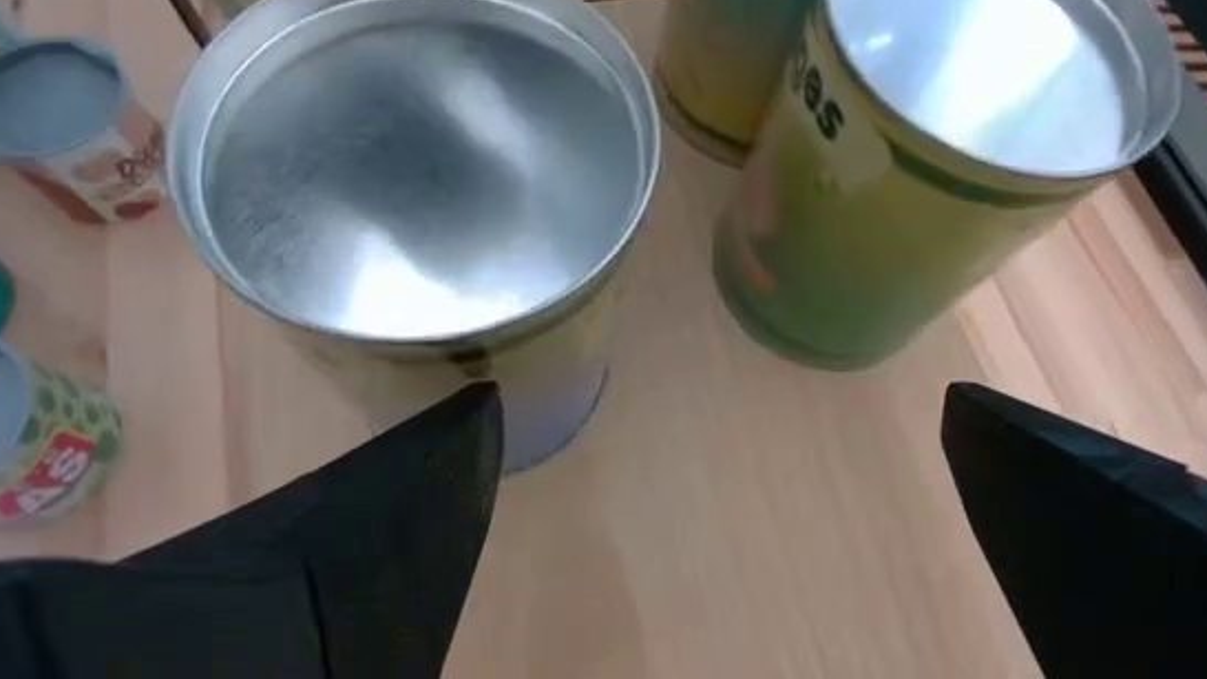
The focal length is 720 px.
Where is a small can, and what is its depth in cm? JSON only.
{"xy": [60, 124], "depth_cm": 30.4}
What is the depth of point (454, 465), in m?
0.09
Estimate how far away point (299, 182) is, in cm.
10.0
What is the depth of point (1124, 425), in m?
0.37
